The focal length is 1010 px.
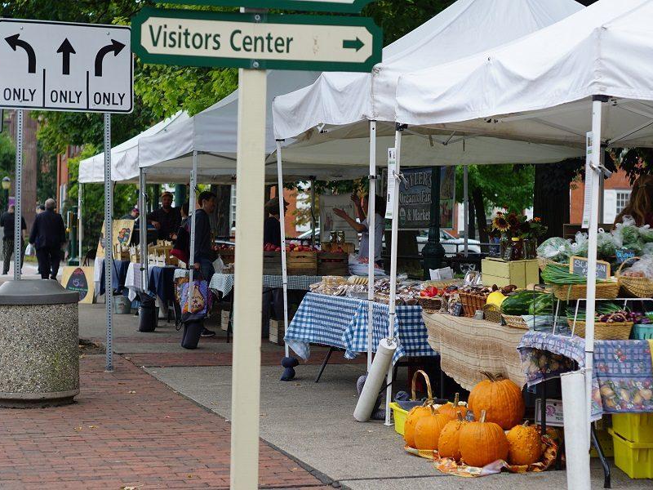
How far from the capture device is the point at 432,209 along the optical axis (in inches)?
581

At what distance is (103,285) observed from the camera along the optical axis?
20153mm

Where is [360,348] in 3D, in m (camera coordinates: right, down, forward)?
(0.30, 0.90, 8.81)

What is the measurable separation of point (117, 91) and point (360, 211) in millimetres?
4867

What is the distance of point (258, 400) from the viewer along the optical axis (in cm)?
382

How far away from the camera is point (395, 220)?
7.94 metres

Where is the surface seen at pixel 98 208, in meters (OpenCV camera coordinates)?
(-8.42, -1.34, 37.03)

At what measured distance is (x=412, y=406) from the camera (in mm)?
7883

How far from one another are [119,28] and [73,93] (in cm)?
89

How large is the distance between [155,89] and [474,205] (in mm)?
20200

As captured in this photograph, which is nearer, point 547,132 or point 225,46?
point 225,46

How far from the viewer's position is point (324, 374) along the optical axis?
1113cm

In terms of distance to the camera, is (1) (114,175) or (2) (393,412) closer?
(2) (393,412)

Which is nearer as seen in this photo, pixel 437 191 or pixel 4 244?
pixel 437 191

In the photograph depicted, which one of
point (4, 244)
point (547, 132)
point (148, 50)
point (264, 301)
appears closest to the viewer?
point (148, 50)

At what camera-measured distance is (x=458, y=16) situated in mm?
9491

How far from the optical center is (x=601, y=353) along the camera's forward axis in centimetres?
605

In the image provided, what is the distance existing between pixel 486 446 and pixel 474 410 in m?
0.51

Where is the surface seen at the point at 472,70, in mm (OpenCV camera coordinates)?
(993, -1188, 6871)

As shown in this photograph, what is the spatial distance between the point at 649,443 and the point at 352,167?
492 inches

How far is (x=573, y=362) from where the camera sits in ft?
21.6

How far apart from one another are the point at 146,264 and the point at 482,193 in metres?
19.3

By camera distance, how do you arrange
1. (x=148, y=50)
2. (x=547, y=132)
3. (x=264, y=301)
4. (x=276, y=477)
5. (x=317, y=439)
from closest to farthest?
(x=148, y=50)
(x=276, y=477)
(x=317, y=439)
(x=547, y=132)
(x=264, y=301)
